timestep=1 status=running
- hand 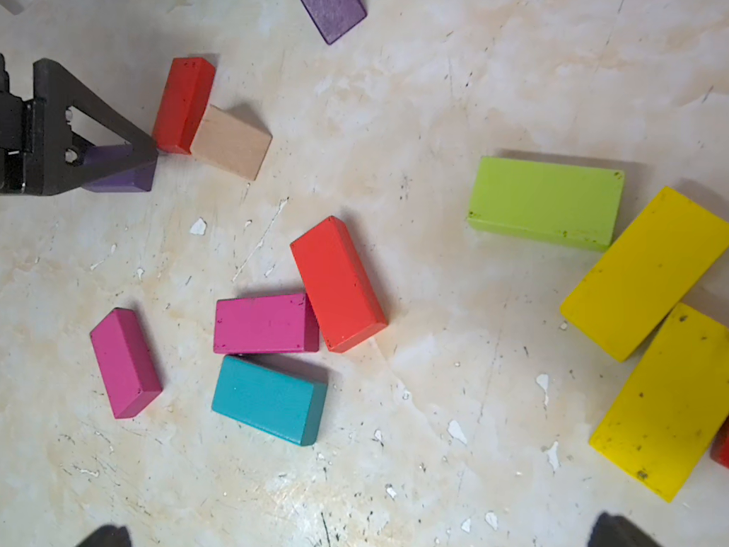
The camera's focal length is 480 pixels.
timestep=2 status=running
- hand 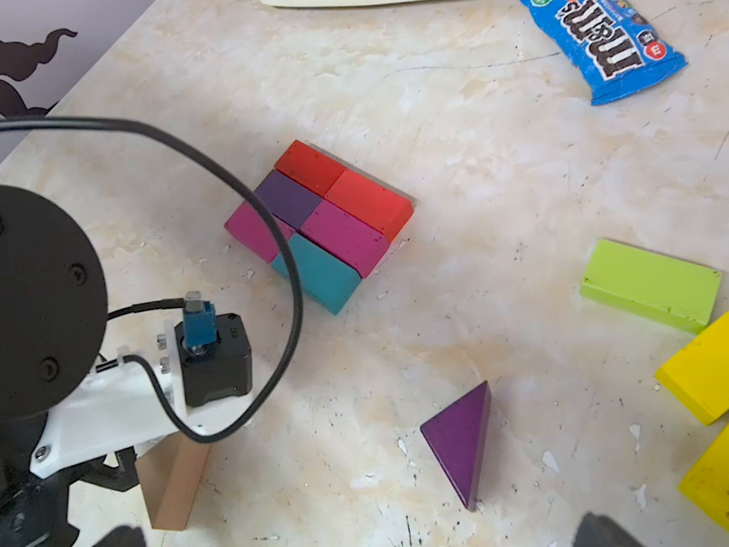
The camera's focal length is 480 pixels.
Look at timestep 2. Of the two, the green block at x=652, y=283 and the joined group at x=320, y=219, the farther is the joined group.
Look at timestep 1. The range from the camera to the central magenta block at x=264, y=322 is 0.26 m.
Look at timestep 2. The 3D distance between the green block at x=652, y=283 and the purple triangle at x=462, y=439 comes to 0.13 m.
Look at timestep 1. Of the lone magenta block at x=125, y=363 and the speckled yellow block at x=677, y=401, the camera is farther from the lone magenta block.
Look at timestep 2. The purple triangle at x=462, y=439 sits 0.23 m from the camera.
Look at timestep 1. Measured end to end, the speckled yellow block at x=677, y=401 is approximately 0.06 m.
